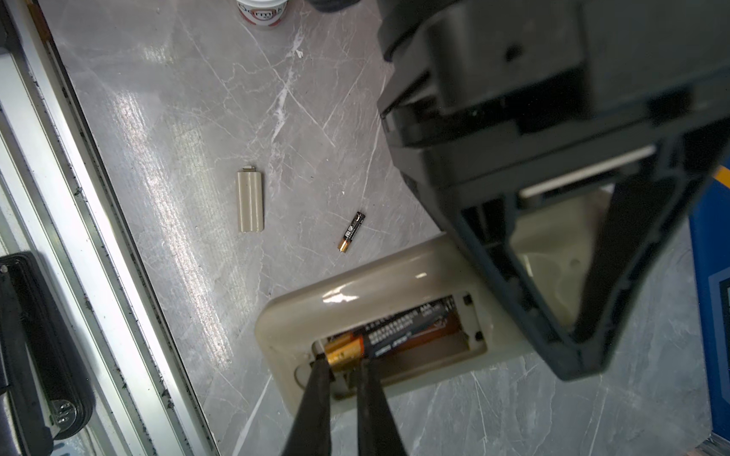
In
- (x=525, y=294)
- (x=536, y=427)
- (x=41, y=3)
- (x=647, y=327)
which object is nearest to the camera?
(x=525, y=294)

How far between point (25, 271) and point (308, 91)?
0.284 m

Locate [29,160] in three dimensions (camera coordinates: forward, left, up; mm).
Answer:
(225, 286, 54)

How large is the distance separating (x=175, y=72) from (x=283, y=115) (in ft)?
0.332

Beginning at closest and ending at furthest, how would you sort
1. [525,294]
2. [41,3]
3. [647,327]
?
[525,294]
[41,3]
[647,327]

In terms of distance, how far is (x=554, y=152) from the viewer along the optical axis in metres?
0.060

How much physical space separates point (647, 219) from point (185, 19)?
0.336 meters

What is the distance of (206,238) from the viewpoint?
271 mm

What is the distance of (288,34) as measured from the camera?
268mm

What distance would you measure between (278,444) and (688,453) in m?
0.684

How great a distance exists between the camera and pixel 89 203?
0.799 ft

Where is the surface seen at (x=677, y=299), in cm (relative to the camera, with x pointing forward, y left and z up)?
(48.1, -48.2, -10.2)

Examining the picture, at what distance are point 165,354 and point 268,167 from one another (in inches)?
7.83

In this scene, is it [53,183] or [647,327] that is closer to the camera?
[53,183]

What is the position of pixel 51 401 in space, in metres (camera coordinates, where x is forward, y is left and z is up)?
(0.238, 0.268, -0.139)

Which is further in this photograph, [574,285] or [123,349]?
[123,349]

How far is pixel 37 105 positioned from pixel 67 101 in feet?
0.075

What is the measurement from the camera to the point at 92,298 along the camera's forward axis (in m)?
0.252

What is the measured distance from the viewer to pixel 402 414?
36.0cm

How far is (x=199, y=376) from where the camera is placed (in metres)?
0.286

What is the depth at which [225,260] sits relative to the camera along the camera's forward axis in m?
0.279

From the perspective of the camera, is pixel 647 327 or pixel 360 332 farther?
pixel 647 327

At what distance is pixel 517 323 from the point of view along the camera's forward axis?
3.57 inches
